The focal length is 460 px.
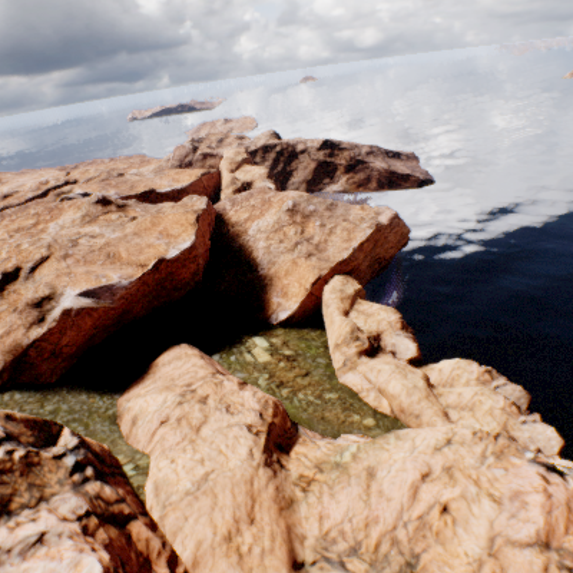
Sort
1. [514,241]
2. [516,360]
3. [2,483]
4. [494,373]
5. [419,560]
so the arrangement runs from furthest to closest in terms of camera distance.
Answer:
[514,241], [516,360], [494,373], [419,560], [2,483]

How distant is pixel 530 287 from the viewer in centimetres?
5527

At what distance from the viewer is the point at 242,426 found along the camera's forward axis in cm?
2830

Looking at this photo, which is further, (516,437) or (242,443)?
(516,437)

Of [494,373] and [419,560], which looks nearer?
[419,560]

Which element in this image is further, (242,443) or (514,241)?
(514,241)

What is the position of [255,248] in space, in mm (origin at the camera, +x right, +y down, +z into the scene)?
(-4257, -5117, 59596)

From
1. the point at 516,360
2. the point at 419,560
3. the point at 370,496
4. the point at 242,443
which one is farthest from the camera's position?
the point at 516,360

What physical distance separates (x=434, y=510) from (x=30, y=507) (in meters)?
17.8

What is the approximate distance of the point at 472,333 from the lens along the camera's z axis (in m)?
48.5

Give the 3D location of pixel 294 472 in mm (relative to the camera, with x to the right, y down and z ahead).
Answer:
(252, 10323, 27167)

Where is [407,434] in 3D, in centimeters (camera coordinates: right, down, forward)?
(641, 797, 2702)

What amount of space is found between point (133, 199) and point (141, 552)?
53.7 m

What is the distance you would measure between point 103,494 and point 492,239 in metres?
60.3

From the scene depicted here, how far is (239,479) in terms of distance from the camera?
25.4 metres

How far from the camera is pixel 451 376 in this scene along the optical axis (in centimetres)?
4108

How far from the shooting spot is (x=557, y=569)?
20.7 metres

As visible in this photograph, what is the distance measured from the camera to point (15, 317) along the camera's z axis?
35115mm

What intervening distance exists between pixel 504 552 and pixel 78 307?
3002 cm

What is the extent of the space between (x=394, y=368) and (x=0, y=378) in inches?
1195

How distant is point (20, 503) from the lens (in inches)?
758

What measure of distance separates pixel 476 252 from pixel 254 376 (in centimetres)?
3838

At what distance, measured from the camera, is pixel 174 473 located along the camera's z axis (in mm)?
25147
